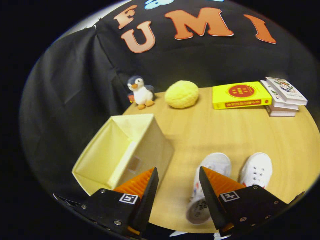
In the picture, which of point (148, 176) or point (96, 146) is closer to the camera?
point (148, 176)

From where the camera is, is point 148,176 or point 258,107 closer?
point 148,176

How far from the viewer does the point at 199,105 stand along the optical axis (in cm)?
50.6

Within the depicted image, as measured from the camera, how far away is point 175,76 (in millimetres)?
762

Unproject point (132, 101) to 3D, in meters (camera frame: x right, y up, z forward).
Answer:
(-0.181, 0.137, 0.698)

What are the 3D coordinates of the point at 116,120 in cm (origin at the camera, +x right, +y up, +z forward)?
(-15.4, 0.2, 36.5)

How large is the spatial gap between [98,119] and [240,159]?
1095 mm

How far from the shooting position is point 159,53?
65.8 centimetres

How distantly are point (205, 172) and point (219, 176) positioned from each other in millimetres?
20

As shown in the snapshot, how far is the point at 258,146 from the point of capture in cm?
22.9

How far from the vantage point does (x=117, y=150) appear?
1.293 feet

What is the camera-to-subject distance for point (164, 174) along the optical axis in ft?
0.980

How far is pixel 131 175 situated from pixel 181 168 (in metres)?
0.181

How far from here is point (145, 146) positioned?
221 mm

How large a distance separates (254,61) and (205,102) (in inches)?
18.62

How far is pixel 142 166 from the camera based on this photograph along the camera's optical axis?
0.206m

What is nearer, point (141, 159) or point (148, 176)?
point (148, 176)

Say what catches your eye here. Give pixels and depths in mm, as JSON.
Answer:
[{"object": "yellow book", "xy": [241, 95], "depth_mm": 366}, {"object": "table", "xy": [226, 133], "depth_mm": 327}]
